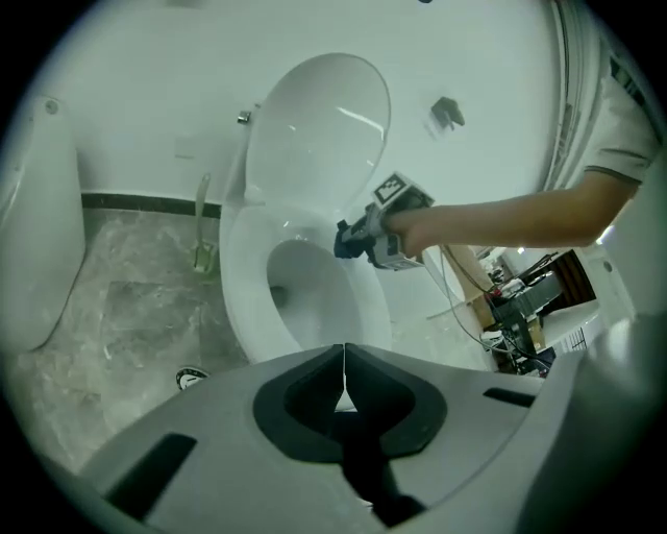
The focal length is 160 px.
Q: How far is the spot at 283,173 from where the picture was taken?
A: Estimated at 34.9 centimetres.
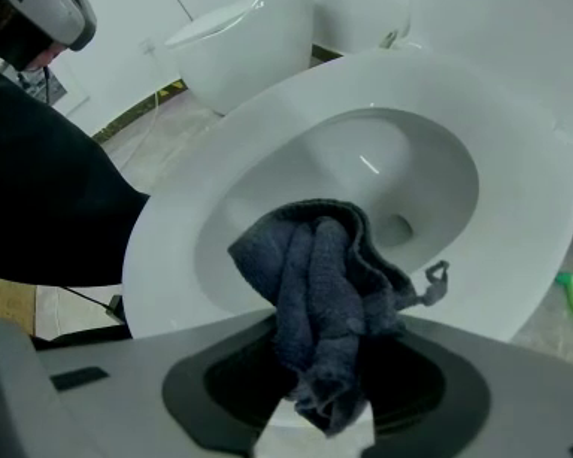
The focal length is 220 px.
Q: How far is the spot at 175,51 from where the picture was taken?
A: Estimated at 72.0 centimetres.
